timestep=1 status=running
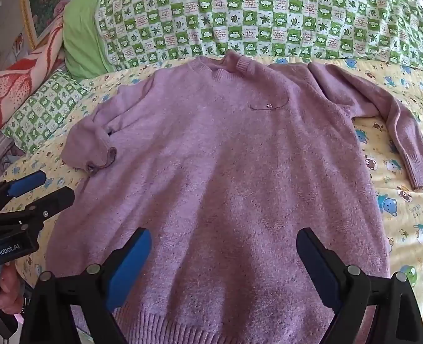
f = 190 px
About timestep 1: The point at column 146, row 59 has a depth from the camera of 53.1 cm.
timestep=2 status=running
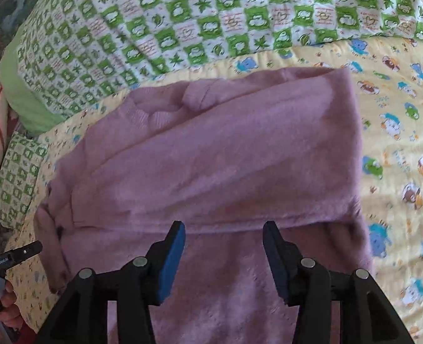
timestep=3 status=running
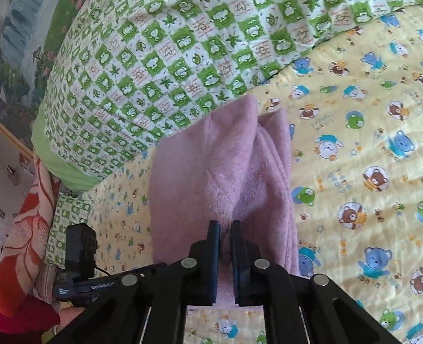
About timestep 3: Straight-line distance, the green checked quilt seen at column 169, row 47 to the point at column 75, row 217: 74.1 cm.
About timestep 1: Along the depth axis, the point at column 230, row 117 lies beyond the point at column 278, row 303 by 18.6 cm.
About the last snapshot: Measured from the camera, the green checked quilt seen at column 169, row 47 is 29.5 cm away.
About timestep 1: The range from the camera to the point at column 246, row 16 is 37.3 cm.
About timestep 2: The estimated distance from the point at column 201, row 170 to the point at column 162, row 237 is 8.8 cm.
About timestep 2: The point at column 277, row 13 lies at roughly 20.9 cm from the camera.
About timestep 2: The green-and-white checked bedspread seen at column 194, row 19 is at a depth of 23.9 cm.
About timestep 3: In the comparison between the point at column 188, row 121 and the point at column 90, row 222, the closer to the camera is the point at column 188, row 121.
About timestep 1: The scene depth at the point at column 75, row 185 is 27.2 cm.
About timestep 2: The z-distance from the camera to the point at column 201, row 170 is 21.4 cm.
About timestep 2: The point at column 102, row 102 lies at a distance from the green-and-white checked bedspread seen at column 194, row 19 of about 28.0 cm.
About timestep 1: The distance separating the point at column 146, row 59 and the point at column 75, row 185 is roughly 46.8 cm.
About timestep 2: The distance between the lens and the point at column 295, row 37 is 23.7 cm.
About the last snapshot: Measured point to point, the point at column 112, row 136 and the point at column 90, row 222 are 39.3 cm apart.
